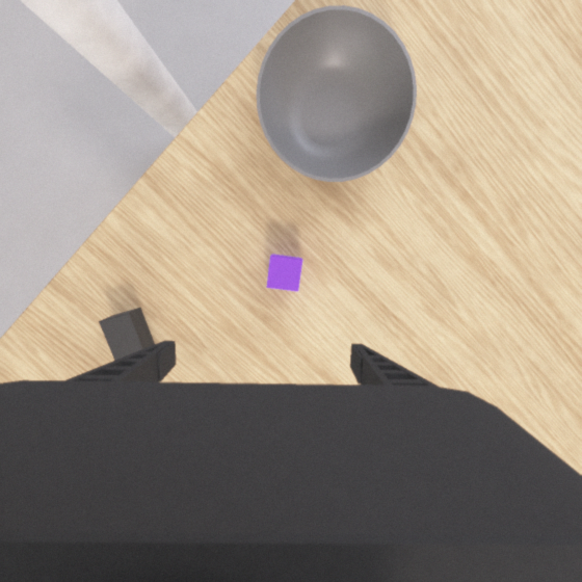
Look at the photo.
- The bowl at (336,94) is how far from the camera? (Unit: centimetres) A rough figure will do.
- ~29 centimetres
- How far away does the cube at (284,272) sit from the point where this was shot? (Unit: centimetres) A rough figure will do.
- ~29 centimetres
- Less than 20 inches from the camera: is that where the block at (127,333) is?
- yes
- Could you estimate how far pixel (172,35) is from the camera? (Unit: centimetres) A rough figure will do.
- ~87 centimetres
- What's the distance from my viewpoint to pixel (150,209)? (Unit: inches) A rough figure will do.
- ~12 inches
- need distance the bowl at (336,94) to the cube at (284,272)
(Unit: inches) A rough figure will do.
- ~7 inches
